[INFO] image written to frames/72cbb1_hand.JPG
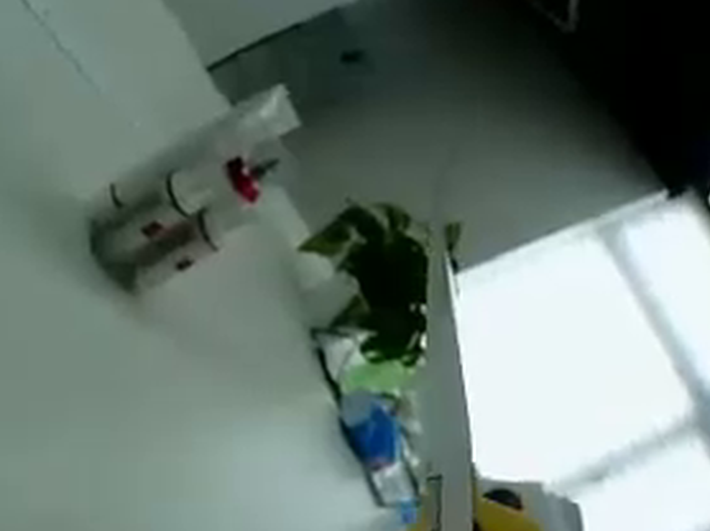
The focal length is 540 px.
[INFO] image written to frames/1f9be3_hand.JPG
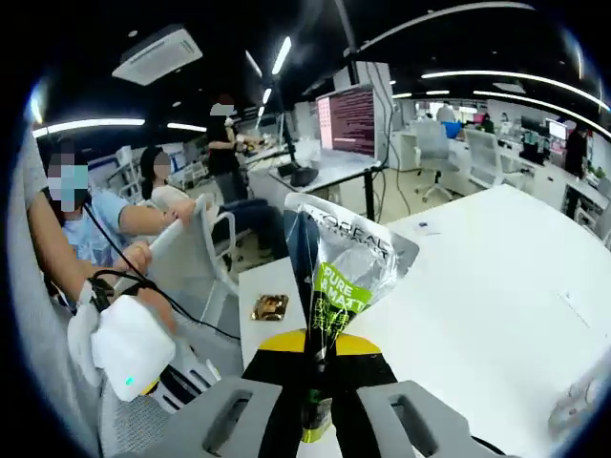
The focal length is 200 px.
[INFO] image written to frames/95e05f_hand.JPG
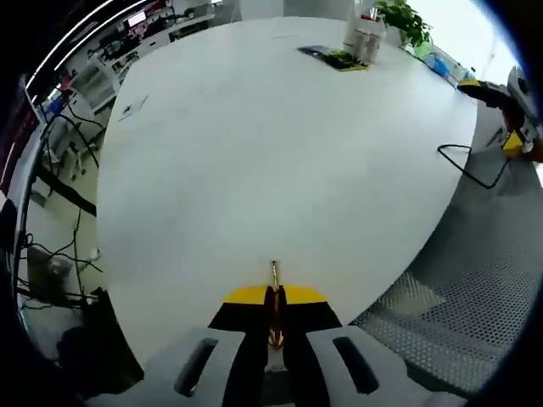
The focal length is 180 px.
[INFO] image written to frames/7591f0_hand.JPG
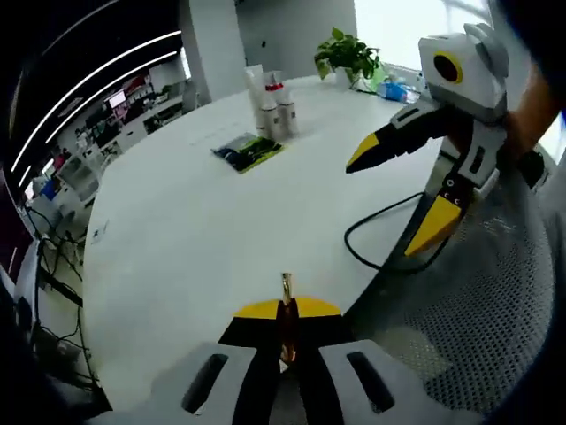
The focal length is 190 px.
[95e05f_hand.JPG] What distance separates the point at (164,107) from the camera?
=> 22.7 cm.
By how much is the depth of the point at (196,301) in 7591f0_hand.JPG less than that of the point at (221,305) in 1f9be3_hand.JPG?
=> 44.6 cm.
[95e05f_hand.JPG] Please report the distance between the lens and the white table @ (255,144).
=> 18.3 cm.
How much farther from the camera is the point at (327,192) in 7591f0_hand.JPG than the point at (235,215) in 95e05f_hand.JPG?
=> 13.7 cm.
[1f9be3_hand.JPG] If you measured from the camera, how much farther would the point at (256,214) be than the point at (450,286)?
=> 101.9 cm.
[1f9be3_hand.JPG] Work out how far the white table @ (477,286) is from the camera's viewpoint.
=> 27.5 cm.
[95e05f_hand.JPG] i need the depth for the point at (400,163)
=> 17.5 cm.
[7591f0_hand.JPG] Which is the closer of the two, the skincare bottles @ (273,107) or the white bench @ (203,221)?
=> The white bench.
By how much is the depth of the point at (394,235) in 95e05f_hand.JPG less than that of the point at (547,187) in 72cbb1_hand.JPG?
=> 261.4 cm.
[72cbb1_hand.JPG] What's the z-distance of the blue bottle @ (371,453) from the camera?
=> 93.2 cm.
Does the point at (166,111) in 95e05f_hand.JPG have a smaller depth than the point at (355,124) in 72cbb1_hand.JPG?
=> Yep.
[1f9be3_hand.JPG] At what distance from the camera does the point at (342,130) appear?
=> 60.0 cm.
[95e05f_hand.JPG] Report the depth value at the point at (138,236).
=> 14.5 cm.
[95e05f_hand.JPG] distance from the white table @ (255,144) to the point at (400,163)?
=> 17.3 cm.
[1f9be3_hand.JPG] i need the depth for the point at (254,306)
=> 34.3 cm.
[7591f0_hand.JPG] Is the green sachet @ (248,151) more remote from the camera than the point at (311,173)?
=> Yep.
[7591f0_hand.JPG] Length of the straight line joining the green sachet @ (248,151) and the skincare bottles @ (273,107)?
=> 11.5 cm.
